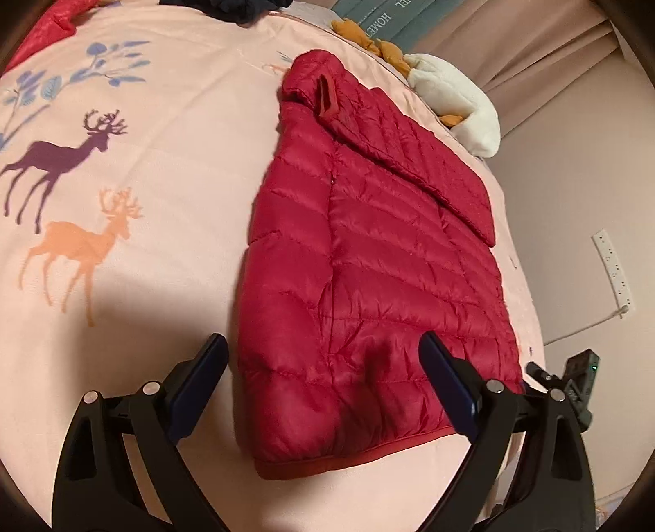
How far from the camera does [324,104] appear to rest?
0.230 metres

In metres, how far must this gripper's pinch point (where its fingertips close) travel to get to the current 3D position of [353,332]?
0.016

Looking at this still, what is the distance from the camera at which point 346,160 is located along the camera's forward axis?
221mm

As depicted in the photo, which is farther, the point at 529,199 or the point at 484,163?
the point at 529,199

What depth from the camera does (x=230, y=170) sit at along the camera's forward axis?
0.161 meters

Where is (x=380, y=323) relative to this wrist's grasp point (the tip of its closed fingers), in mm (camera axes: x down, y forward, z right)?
(-1, 13, 33)

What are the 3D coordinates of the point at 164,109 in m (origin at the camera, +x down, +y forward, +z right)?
(-0.132, 0.149, -0.134)

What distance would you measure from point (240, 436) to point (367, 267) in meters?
0.123

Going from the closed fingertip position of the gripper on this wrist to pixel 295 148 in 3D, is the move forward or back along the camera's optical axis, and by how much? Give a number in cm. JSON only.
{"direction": "forward", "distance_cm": 5.7}

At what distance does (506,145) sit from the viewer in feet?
4.094

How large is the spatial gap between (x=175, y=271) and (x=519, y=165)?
1766mm

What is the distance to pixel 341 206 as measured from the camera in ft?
0.586

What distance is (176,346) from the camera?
9.6 centimetres

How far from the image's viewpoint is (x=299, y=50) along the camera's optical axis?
16.93 inches

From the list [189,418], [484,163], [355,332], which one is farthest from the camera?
[484,163]

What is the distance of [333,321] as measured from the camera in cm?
13.0

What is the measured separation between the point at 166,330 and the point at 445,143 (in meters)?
0.878

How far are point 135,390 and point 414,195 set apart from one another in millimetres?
289

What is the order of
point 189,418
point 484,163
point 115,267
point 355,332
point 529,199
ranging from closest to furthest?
point 189,418 → point 115,267 → point 355,332 → point 484,163 → point 529,199

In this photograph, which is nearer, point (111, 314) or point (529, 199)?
point (111, 314)

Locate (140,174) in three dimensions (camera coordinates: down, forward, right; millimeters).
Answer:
(-56, 117, -113)

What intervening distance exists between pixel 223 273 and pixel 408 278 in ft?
0.418

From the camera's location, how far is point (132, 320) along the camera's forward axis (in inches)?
3.46

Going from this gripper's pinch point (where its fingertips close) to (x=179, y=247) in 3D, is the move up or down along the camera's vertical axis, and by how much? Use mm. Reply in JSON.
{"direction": "up", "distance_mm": 45}

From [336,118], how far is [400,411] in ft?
0.845

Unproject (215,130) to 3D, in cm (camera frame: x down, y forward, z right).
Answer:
(-11.0, 17.0, -8.9)

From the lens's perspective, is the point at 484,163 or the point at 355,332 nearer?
the point at 355,332
